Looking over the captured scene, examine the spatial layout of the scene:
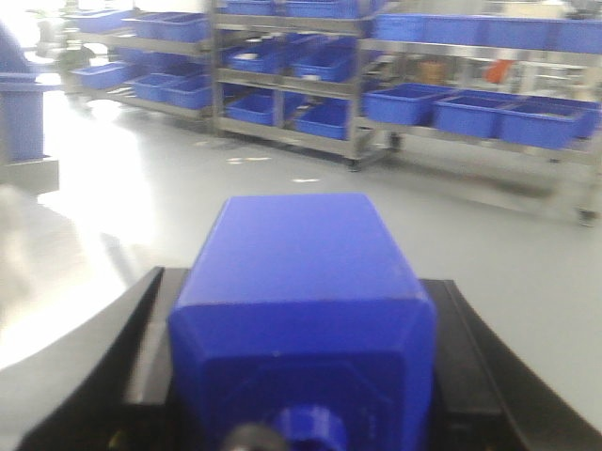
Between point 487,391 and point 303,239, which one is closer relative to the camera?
point 487,391

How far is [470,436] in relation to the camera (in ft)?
0.243

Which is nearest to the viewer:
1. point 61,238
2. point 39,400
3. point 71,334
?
point 39,400

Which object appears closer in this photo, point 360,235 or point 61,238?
point 360,235

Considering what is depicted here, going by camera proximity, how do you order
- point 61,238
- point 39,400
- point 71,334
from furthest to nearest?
point 61,238, point 71,334, point 39,400

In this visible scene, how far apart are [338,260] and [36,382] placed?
0.055 metres

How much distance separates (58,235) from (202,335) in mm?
628

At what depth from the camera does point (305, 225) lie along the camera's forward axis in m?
0.111

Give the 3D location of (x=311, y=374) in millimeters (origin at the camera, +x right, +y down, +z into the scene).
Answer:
(4, 26, 71)

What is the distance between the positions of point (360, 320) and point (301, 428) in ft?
0.061

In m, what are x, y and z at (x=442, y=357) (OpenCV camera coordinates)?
(0.028, 0.028, 0.085)

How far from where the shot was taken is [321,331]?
0.074 m

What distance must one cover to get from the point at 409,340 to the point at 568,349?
6.167 feet

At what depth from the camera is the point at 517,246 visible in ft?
7.439

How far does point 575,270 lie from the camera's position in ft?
6.836

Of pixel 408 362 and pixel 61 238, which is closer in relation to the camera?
pixel 408 362

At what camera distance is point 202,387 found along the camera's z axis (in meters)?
0.072

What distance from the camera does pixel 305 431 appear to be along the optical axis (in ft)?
0.229

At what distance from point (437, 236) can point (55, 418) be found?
2.470 metres

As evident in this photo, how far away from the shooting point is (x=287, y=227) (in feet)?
0.361

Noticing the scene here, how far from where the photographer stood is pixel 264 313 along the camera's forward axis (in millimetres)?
77

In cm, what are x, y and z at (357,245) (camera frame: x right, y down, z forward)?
(1.5, 0.9, 10.0)

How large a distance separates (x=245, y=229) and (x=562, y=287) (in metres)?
2.204
